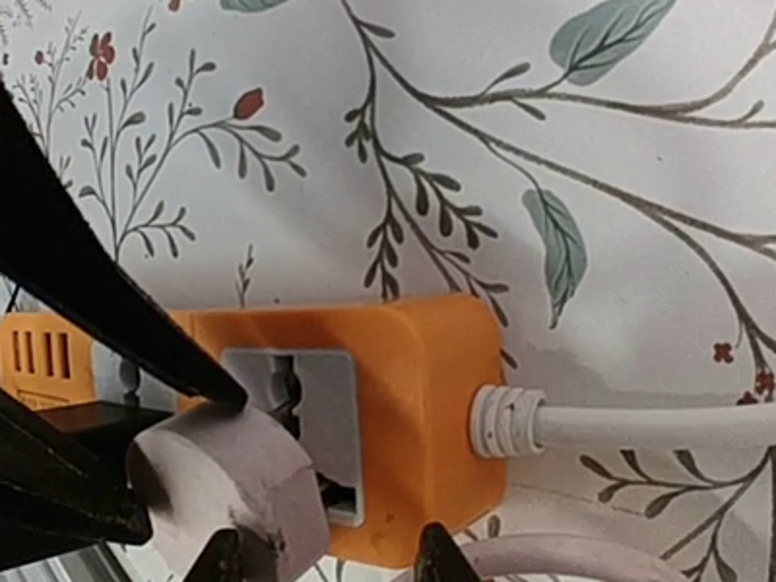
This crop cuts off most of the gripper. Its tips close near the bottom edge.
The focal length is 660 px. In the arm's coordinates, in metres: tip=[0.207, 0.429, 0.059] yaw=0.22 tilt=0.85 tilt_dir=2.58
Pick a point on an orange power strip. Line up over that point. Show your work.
Orange power strip: pixel (406, 355)
Where the gripper would land: (329, 555)
Error right in the image ~ 0.005 m
Error up in the image ~ 0.031 m
Image right, in the arm's axes = (cos(yaw), sin(yaw)) = (cos(0.22), sin(0.22)) = (0.976, 0.218)
Image up, in the arm's axes = (-sin(yaw), cos(yaw)) = (-0.218, 0.976)
Move = error right * image right + error up * image up = 0.005 * (0.976, 0.218) + 0.031 * (-0.218, 0.976) = (-0.002, 0.031) m
Goal = tip + move = (0.207, 0.429) + (-0.002, 0.031) = (0.205, 0.460) m
Length of the move = sqrt((-0.002)**2 + 0.031**2) = 0.031 m
Lined up already (within 0.02 m)? 0.031 >= 0.02, so no
